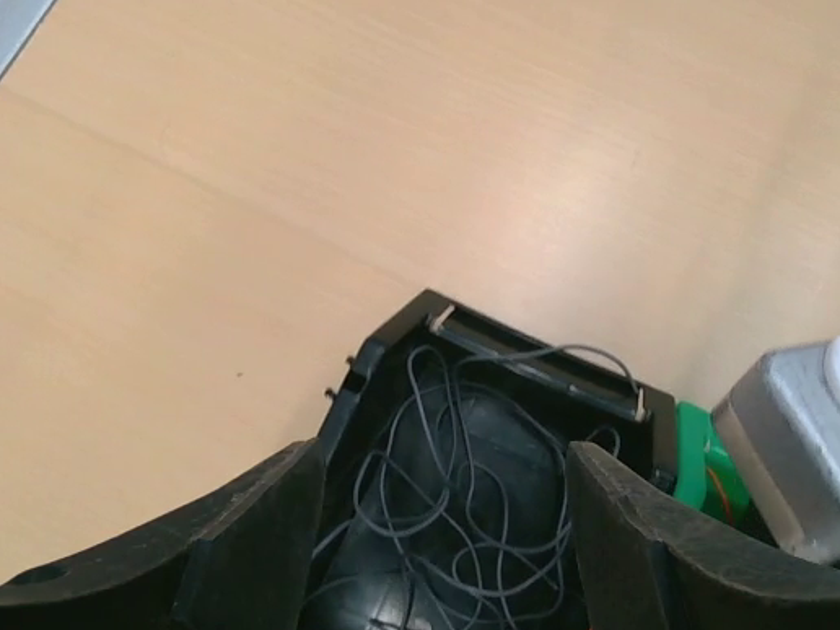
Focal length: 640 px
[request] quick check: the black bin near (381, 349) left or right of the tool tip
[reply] left
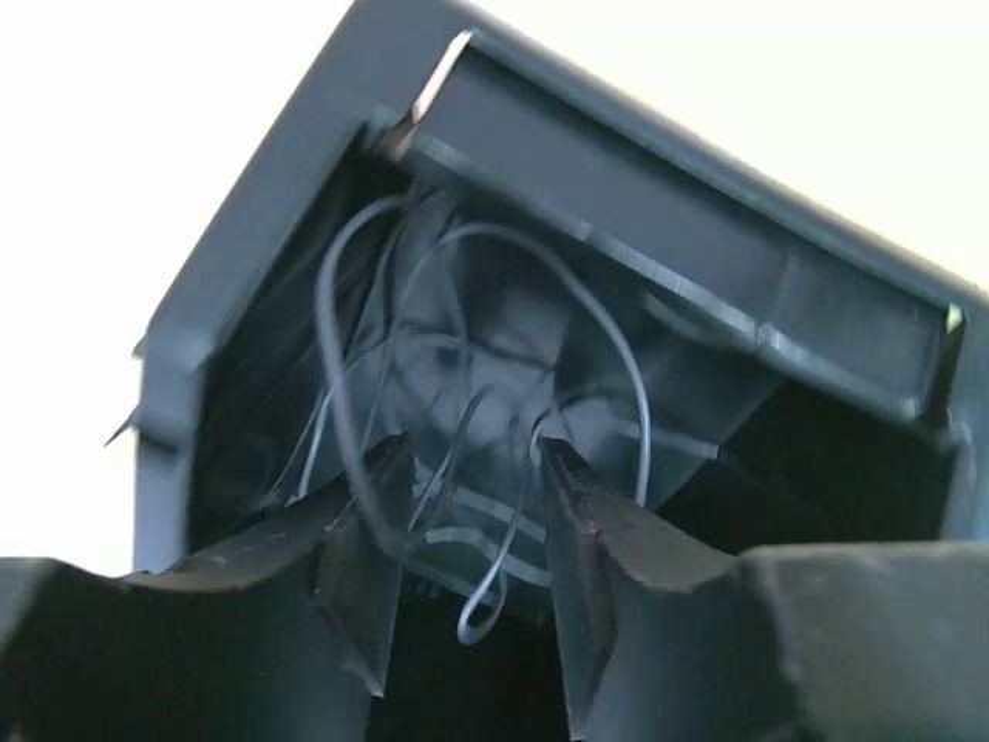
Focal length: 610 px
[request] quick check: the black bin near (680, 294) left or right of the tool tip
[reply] right
